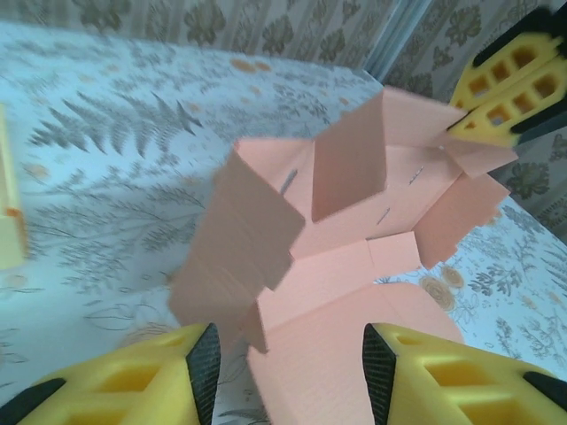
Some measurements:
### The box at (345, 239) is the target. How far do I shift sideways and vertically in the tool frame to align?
Move the gripper 44 millimetres to the right and 64 millimetres down.

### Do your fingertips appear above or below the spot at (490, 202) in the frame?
The fingertips appear below the spot at (490, 202) in the frame.

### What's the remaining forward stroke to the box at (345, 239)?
163 millimetres more.

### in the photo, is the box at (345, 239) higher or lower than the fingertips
The box at (345, 239) is higher in the photo.

